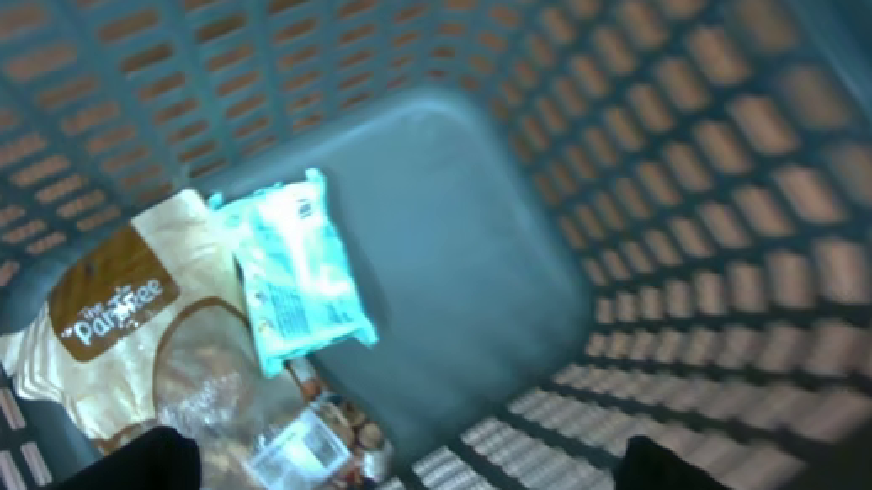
- Would turning the camera left swing it toward or away from the teal packet @ (305, 307)?
- Toward
- A person stands in front of the camera, facing it. Which of their hands, right or left, is nearer to the teal packet @ (305, 307)?
- Right
- Drag the basket @ (620, 142) horizontally toward the nearest side edge of the frame. Which of its sides is at the back, right or left?
- Left
